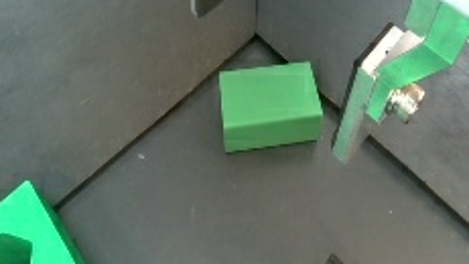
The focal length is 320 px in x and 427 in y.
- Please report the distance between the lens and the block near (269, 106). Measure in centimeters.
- Approximately 32.2 cm.
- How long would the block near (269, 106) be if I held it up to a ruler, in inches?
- Somewhere around 3.9 in.
